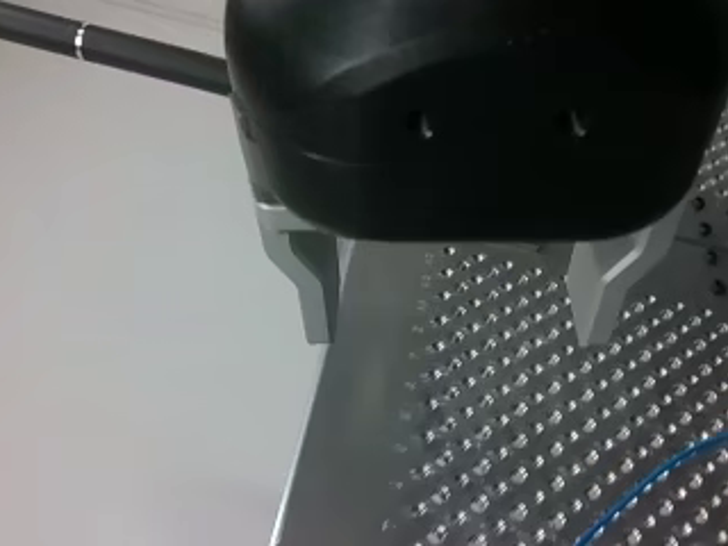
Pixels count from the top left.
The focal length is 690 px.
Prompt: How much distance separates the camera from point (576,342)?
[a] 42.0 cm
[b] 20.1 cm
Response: a

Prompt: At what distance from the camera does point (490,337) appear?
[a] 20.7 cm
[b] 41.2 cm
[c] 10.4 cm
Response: b

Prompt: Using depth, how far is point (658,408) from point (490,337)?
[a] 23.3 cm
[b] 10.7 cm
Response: b

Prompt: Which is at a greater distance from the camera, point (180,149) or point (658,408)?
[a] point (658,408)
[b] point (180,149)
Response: b

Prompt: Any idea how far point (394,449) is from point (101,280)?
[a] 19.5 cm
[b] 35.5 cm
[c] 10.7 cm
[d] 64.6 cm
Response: a

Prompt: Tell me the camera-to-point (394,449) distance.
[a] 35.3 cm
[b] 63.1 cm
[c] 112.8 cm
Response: a

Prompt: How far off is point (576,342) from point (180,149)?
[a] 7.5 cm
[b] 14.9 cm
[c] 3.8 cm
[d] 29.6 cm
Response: d

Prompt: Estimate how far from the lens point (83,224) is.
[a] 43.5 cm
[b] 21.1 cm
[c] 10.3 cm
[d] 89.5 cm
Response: a

